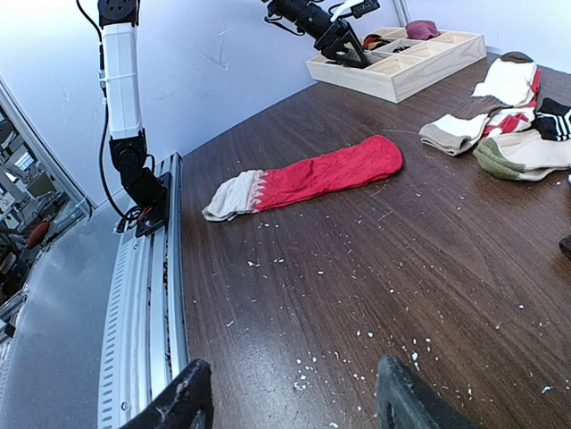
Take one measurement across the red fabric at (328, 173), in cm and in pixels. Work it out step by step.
Real size ≈ 19.0 cm
Edges: (259, 196), (398, 151)
Size in the image = √((398 - 259)² + (196 - 151)²) = 146 px
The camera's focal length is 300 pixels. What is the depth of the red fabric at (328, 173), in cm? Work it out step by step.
Distance from the camera = focal length × real size / size in the image = 300 × 19.0 / 146 = 39.0 cm
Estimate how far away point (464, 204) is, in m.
0.27
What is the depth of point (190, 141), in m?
0.72
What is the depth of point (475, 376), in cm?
15.7
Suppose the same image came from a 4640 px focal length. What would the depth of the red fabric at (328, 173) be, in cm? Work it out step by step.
Distance from the camera = focal length × real size / size in the image = 4640 × 19.0 / 146 = 603.8 cm
